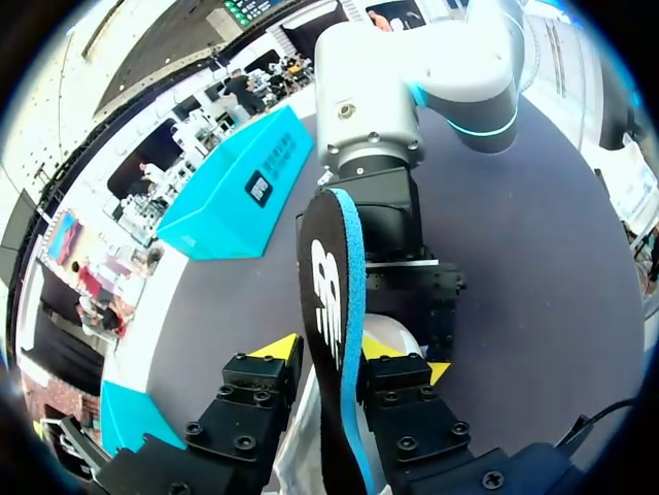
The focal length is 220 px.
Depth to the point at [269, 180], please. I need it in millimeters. 395 millimeters.
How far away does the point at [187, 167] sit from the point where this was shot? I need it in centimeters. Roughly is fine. 371 centimeters.
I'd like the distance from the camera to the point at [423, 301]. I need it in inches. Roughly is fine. 6 inches.
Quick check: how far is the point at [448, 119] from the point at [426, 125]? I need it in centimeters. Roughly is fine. 27 centimeters.
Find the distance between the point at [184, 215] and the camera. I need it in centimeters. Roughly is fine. 50 centimeters.
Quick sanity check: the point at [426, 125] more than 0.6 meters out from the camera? No.
